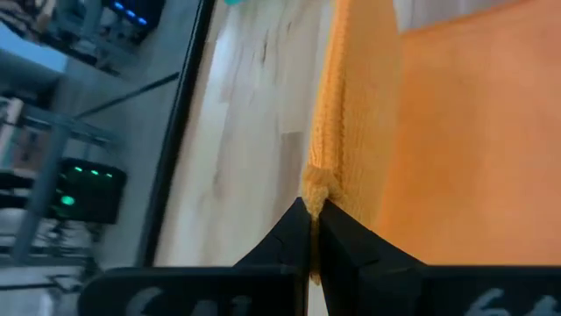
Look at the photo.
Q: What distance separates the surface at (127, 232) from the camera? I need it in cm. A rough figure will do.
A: 213cm
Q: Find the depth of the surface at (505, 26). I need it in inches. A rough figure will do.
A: 7in
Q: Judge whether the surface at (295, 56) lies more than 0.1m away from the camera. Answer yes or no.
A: Yes
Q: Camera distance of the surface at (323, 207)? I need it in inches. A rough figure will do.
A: 4in
